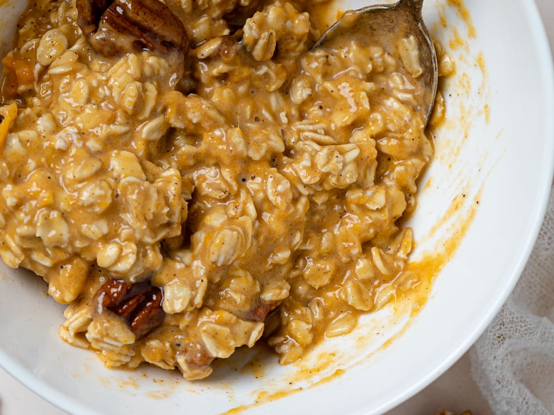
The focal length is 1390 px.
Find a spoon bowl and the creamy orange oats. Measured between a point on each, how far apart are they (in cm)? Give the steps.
Spoon bowl: at (394, 39), depth: about 34.8 cm
Creamy orange oats: at (199, 140), depth: about 33.5 cm
Offset across the image: about 5.4 cm
Depth offset = 34.8 - 33.5 = 1.3 cm
Straight-line distance = sqrt(offset across the image^2 + depth offset^2) = sqrt(5.4^2 + 1.3^2) = 5.6 cm
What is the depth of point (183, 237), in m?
0.332
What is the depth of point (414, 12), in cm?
34.2
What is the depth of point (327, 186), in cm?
33.3
